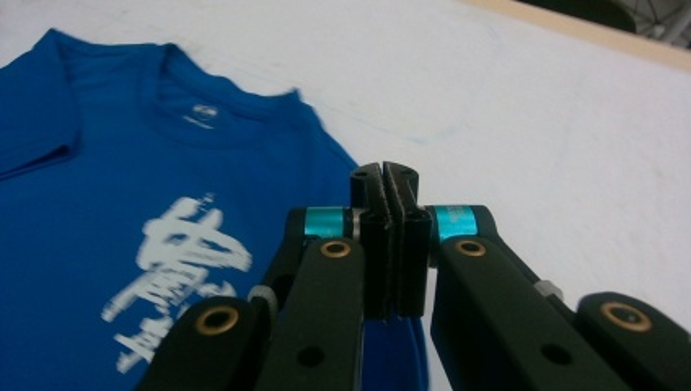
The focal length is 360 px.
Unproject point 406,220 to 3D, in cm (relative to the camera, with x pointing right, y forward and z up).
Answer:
(1.5, 8.4, -0.6)

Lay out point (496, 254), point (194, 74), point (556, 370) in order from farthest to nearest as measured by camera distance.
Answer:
point (194, 74), point (496, 254), point (556, 370)

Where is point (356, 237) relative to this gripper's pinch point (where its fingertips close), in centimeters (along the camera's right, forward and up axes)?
(-0.6, -2.6, -0.4)

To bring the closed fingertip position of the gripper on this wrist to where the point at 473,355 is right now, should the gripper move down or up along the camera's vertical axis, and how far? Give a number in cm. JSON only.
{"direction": "down", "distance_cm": 2.1}

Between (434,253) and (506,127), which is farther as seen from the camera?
(506,127)

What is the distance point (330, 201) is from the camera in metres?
0.206

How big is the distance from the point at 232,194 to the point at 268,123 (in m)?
0.059

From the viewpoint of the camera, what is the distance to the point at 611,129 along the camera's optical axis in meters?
0.258

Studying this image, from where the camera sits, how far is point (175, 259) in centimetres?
18.9

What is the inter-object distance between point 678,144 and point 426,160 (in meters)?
0.185

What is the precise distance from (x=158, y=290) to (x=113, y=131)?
0.128 metres

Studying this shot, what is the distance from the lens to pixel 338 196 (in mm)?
207

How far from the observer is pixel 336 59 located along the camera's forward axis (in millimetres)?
296

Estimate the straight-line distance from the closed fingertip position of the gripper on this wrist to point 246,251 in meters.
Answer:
0.103

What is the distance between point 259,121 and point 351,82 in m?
0.082

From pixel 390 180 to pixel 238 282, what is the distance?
0.112 m

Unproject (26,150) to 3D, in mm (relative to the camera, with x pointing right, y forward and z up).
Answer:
(-202, 223, 28)

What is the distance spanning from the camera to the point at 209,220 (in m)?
0.202

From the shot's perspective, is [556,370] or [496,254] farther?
[496,254]

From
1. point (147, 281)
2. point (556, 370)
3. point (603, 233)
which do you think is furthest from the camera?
point (603, 233)

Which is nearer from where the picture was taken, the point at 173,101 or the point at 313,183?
the point at 313,183

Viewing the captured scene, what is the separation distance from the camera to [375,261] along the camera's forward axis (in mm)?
85

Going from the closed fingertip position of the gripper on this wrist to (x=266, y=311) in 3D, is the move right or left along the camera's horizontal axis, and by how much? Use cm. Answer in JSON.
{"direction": "left", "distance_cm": 2.3}

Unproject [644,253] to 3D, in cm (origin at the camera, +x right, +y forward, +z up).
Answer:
(17.1, 20.1, -3.3)

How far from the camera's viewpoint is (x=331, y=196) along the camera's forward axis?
0.207 metres

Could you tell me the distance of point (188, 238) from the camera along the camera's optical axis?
7.70 inches

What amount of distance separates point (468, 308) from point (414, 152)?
0.186 metres
